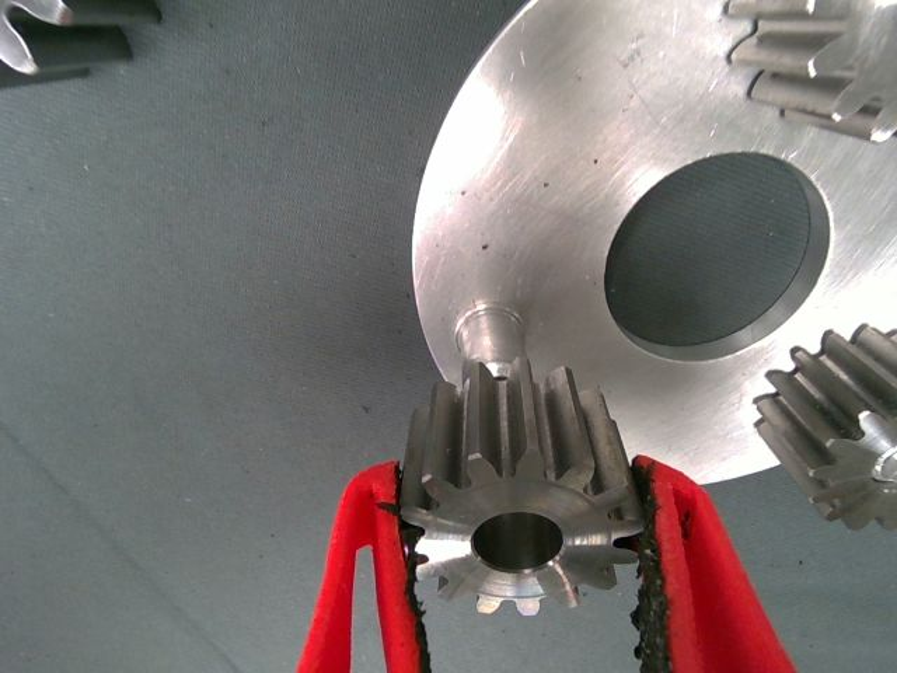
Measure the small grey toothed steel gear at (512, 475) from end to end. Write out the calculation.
True span ≈ 4.1 cm
Opposite edges: (487, 369), (541, 598)
Span in pixels = √((541 - 487)² + (598 - 369)²) = 235 px
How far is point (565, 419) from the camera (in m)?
0.087
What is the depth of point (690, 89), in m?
0.105
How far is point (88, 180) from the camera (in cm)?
11.8
